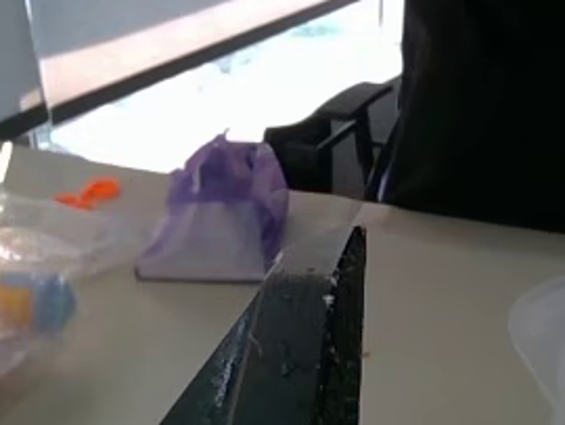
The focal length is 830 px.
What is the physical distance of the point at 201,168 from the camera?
0.60m

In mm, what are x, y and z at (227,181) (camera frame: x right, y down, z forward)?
(-39, -23, 614)

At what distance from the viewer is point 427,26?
2.256 feet

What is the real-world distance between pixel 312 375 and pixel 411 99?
0.66 meters

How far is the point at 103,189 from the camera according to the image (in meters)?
0.73

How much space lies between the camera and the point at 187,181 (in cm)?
59.9

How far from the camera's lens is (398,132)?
731 mm

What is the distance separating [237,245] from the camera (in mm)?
601

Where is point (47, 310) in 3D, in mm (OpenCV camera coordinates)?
(-135, 57, 505)

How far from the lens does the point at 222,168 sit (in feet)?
2.05

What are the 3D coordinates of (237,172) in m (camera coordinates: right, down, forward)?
(-0.033, -0.031, 0.637)

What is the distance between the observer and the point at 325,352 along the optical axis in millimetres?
72

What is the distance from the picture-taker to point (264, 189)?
665 mm

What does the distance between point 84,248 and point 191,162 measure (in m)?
0.10
